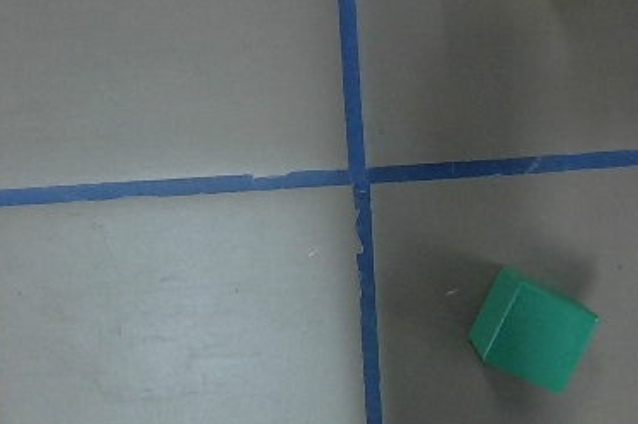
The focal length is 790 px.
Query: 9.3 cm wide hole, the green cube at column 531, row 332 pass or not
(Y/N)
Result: Y.
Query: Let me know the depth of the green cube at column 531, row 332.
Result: Somewhere near 43 cm.
